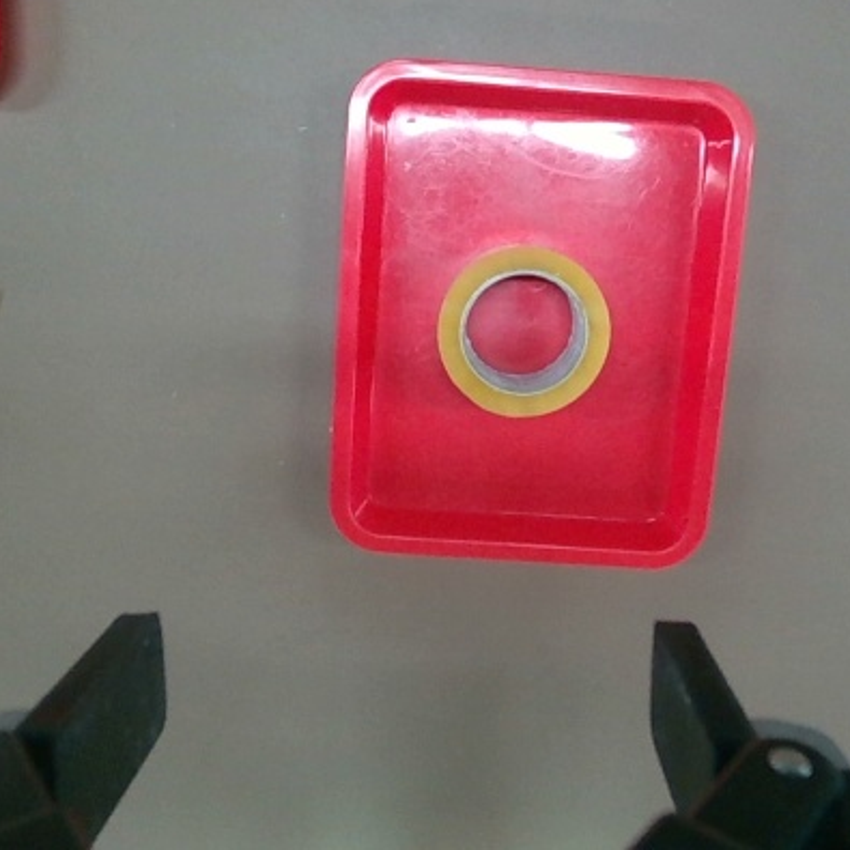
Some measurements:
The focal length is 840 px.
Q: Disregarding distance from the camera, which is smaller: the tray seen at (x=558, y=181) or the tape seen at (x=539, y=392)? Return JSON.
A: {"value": "tape"}
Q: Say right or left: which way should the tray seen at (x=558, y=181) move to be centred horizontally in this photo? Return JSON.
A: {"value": "left"}
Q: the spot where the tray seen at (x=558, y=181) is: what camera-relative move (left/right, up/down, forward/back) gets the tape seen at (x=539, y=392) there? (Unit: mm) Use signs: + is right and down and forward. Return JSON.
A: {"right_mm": 14, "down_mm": -143, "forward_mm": 14}
